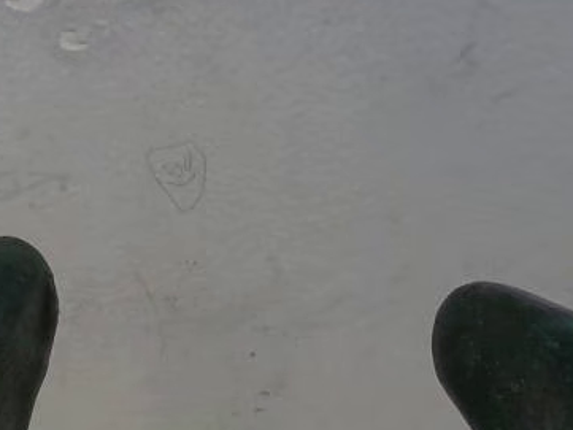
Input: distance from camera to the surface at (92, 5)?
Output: 10.4in
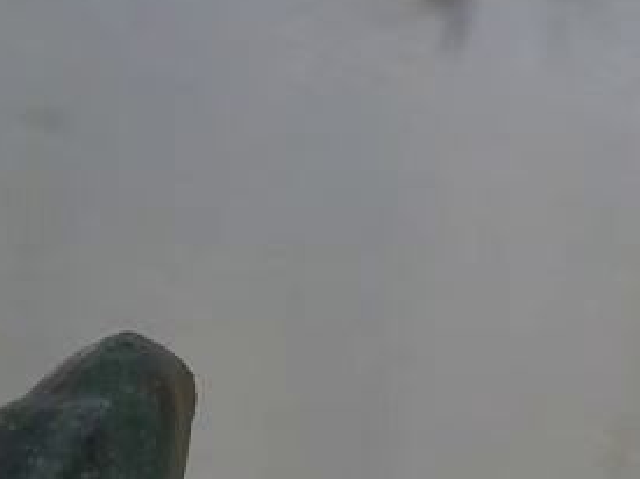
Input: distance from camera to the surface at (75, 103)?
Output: 31.1in
